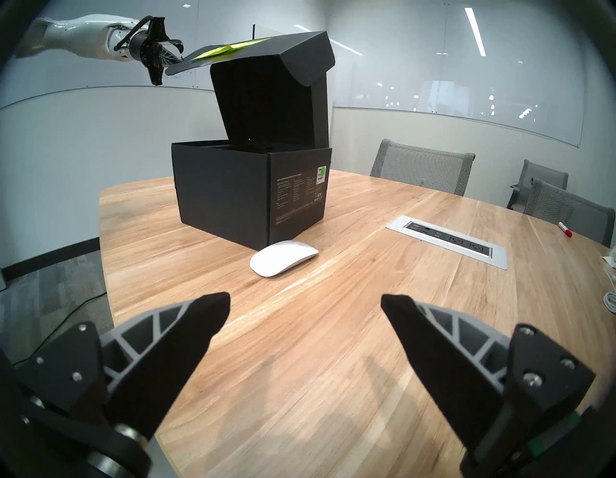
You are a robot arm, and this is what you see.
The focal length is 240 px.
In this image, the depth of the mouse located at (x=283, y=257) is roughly 0.334 m.
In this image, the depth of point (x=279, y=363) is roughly 0.201 m.
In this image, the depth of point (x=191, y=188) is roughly 0.400 m.
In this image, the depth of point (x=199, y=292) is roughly 0.276 m.
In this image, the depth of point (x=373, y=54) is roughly 2.382 m.
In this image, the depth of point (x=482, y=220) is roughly 0.623 m.
